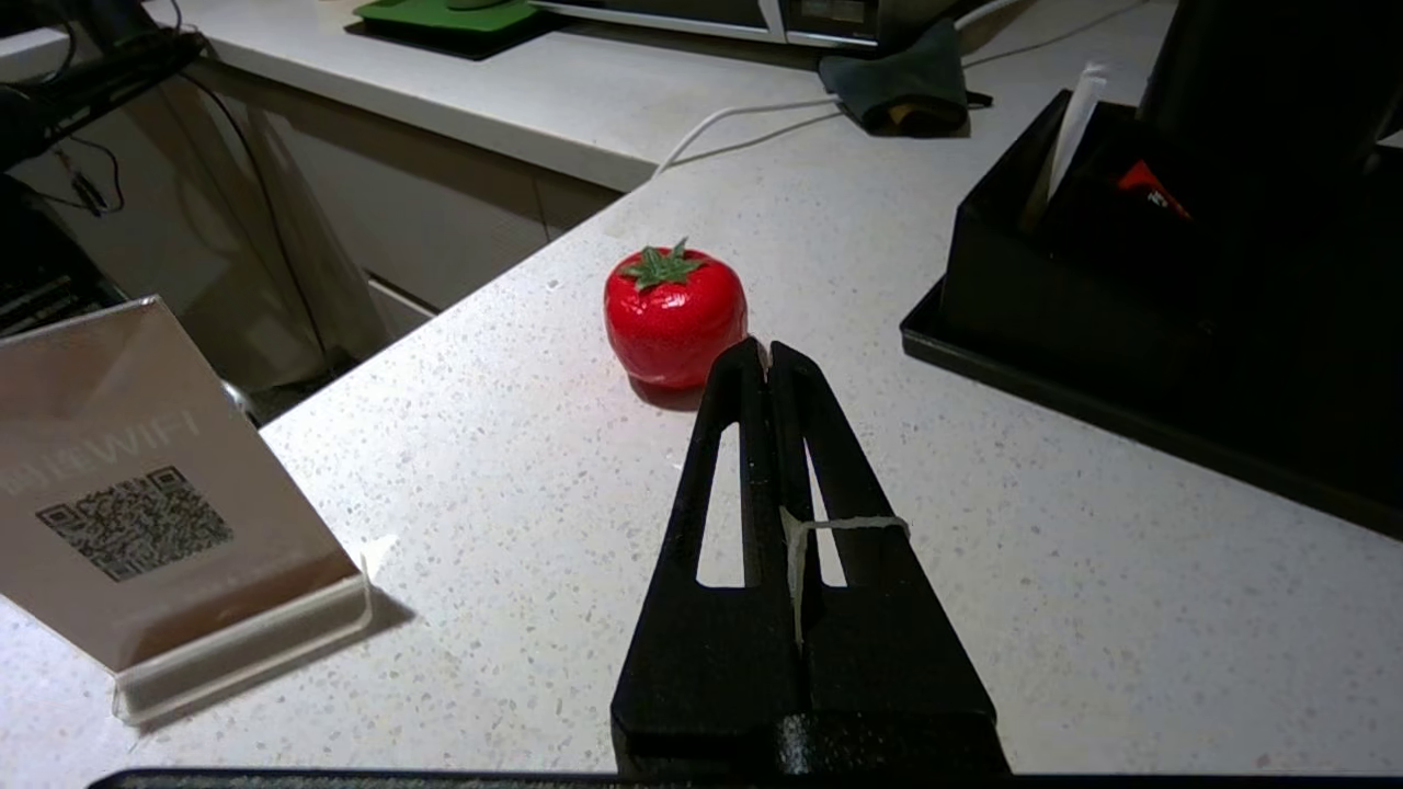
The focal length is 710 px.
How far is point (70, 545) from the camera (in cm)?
24.5
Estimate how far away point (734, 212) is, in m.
0.526
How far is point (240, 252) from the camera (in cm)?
144.1
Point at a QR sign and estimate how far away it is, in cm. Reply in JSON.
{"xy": [141, 493], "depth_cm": 24.6}
